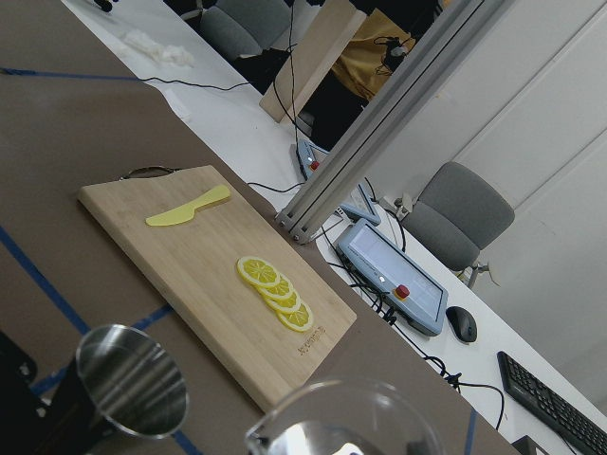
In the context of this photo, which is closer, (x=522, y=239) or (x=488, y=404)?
(x=488, y=404)

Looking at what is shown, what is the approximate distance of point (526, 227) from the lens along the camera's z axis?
2.353 metres

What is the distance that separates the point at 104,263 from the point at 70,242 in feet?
0.131

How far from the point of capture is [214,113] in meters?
1.133

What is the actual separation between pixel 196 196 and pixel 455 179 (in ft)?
5.590

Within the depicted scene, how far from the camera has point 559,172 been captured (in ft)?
7.302

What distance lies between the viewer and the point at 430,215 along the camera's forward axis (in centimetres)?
211.2

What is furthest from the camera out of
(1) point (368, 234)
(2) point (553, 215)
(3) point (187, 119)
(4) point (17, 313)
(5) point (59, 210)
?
(2) point (553, 215)

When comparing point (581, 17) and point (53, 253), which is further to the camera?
point (581, 17)

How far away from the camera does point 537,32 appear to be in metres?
2.102

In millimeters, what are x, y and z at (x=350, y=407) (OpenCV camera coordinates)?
(36, 144, 349)

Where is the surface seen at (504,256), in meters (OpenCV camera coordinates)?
(1.107, 0.169, 2.435)

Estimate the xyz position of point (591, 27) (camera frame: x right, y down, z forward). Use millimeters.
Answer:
(1326, -922, 2016)

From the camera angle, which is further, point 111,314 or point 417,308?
point 417,308

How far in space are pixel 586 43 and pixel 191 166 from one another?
215.6 centimetres

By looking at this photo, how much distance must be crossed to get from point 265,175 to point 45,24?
51.7 centimetres

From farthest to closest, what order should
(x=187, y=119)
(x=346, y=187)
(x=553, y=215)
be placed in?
(x=553, y=215) → (x=187, y=119) → (x=346, y=187)

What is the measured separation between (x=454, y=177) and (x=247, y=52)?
1258 mm

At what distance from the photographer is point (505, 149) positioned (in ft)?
7.528

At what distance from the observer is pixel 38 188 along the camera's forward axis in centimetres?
47.8

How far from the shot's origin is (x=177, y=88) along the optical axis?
43.57 inches

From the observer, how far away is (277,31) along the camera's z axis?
91.16 inches

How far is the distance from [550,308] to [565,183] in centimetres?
69.7
